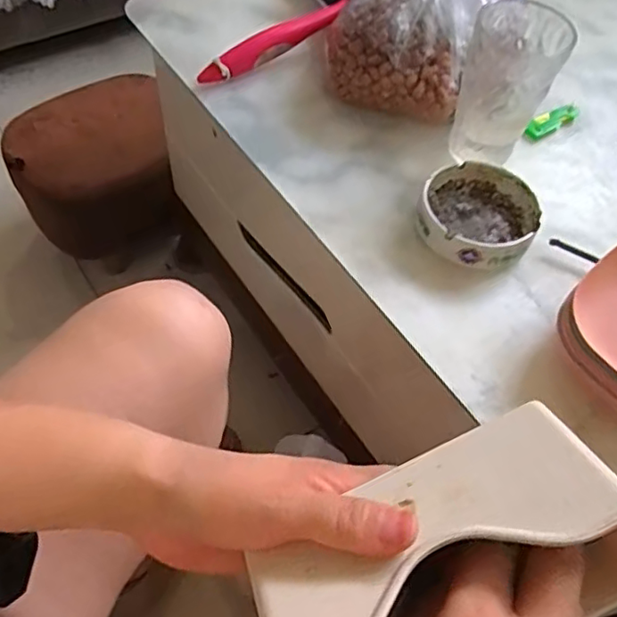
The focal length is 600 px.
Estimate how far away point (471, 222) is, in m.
0.497
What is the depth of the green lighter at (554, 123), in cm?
61.2
